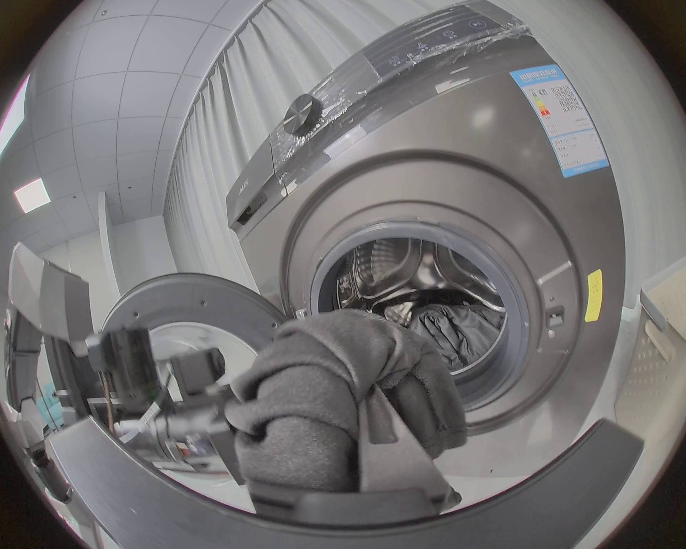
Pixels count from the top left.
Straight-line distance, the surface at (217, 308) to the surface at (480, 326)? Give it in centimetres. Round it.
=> About 53 centimetres.
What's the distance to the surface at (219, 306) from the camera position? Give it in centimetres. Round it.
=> Maybe 28 centimetres.
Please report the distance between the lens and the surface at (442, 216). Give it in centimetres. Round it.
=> The depth is 17 centimetres.
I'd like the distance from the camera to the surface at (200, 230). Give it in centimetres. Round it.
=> Looks like 175 centimetres.
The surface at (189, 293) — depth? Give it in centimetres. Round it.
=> Its depth is about 26 centimetres.
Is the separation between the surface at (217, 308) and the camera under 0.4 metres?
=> yes
